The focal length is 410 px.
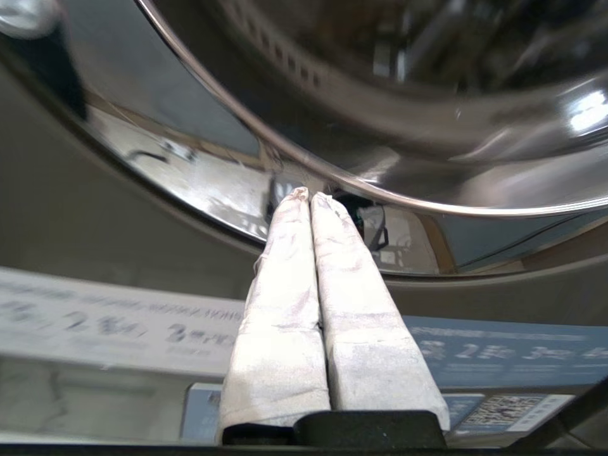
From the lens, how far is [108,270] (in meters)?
0.246

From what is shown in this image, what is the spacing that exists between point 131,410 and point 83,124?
0.265 meters

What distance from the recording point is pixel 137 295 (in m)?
0.264

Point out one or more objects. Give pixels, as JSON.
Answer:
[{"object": "dryer door", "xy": [372, 183]}]

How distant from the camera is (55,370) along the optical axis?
29.8cm

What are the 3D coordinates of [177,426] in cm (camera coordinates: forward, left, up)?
(37.9, 12.0, -18.7)

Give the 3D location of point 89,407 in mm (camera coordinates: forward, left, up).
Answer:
(337, 182, -153)

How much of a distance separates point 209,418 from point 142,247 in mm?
216

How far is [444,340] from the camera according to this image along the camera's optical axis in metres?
0.337

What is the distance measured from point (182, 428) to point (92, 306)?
18.5 centimetres

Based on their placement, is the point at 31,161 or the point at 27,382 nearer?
the point at 31,161

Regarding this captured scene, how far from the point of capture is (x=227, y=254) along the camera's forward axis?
256mm

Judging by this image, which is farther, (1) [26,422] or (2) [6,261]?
(1) [26,422]

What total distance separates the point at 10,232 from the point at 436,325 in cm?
29.2

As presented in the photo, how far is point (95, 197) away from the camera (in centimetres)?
21.5

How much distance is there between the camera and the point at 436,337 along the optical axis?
334mm

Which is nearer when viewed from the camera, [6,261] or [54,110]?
[54,110]

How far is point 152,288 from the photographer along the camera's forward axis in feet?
0.860
